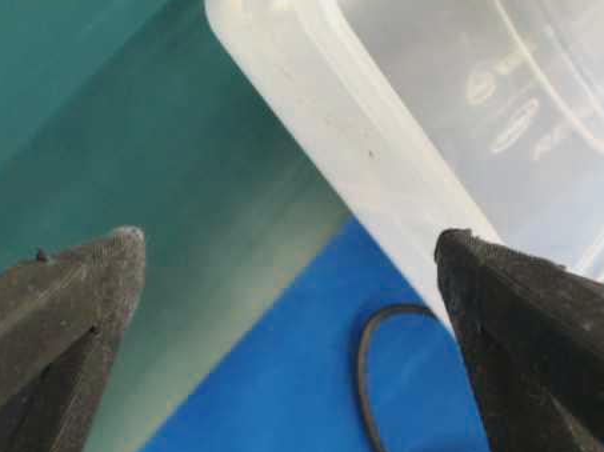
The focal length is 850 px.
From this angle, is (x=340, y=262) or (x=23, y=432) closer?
(x=23, y=432)

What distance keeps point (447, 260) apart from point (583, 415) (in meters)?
0.060

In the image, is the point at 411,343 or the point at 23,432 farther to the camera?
the point at 411,343

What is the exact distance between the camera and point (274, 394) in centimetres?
32.2

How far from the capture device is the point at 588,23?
31.9 cm

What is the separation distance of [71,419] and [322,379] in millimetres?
197

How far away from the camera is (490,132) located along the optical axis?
0.313m

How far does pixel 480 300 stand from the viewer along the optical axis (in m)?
0.139

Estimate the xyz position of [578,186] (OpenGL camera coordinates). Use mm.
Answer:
(100, 15, -311)

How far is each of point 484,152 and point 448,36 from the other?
0.044 metres

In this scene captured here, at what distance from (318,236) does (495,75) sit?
0.090m

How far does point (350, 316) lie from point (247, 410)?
53 millimetres

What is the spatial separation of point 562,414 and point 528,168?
0.630 ft

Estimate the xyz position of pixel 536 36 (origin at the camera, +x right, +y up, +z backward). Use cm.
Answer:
(8.7, 7.0, -31.7)

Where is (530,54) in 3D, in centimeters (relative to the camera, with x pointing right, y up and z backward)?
(8.5, 6.4, -31.8)

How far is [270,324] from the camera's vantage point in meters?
0.327

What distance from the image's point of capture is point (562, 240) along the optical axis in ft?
1.004

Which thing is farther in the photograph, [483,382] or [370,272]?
[370,272]

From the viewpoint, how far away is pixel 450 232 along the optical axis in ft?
0.523

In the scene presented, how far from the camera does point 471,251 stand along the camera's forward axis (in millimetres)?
147

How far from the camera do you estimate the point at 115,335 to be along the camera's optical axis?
0.497 feet
